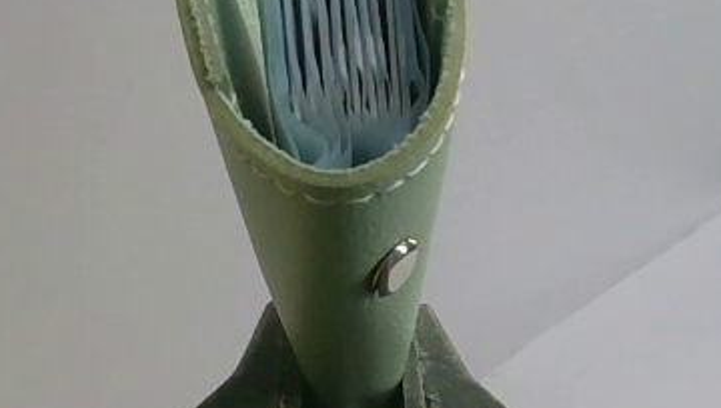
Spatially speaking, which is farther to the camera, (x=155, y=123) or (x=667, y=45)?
(x=667, y=45)

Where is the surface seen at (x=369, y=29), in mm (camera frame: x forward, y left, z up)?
(93, -1, 19)

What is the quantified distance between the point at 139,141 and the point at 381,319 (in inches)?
22.63

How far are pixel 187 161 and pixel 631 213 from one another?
441mm

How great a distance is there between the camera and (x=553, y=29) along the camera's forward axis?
73.5 centimetres

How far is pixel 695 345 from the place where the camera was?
79.5cm

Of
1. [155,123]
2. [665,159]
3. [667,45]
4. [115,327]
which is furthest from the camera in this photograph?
[665,159]

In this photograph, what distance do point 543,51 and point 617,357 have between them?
298 millimetres

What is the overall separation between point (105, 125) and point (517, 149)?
1.152 ft

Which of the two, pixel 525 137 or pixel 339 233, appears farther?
pixel 525 137

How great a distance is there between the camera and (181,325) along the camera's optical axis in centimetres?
71.0

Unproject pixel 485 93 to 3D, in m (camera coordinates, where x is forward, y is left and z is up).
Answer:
(0.734, -0.105, 0.093)

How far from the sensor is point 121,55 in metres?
0.615

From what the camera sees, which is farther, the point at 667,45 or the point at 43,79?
the point at 667,45

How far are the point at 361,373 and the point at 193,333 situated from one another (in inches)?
25.16

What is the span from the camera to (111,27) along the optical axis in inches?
23.87

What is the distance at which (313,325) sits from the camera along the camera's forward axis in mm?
95

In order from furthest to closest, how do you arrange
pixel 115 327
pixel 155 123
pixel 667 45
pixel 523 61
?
pixel 667 45 → pixel 523 61 → pixel 115 327 → pixel 155 123

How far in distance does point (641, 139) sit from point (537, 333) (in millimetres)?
214

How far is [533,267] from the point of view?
82.8cm

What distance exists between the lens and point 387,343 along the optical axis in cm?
9.6

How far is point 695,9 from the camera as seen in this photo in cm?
78.4

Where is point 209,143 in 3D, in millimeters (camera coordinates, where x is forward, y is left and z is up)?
(663, 114, 46)
